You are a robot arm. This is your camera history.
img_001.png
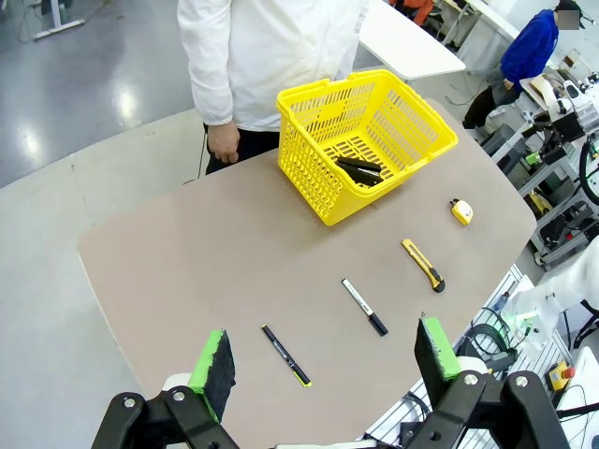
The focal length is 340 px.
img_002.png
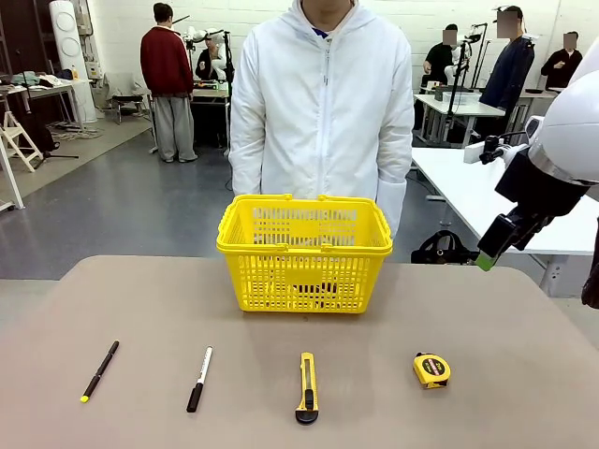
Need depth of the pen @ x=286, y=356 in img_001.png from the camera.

561 millimeters.

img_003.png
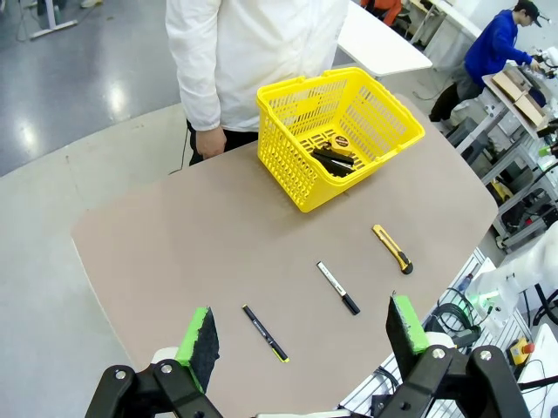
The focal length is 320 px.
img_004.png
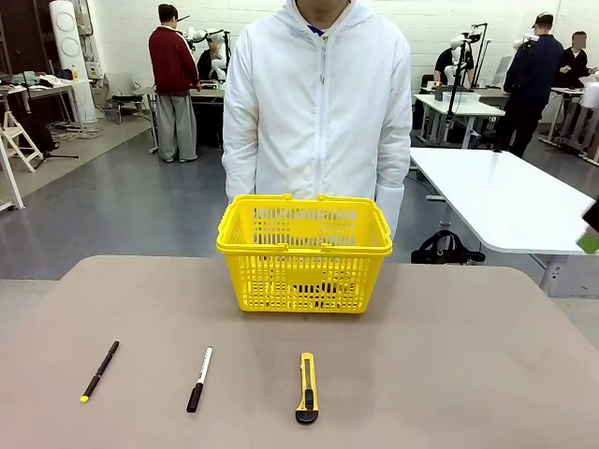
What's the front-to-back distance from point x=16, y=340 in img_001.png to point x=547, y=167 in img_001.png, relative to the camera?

746 millimeters.

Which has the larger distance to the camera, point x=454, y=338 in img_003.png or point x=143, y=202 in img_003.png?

Point x=454, y=338 in img_003.png.

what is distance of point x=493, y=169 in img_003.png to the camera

1989 millimeters.

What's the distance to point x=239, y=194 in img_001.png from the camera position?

694 millimeters.

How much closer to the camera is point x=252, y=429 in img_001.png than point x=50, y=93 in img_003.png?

1221 millimeters.

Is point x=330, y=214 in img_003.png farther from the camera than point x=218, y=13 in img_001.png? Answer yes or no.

Yes.

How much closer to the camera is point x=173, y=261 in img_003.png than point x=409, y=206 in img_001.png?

223 millimeters.

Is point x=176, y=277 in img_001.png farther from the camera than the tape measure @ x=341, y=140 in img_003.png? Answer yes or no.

No.

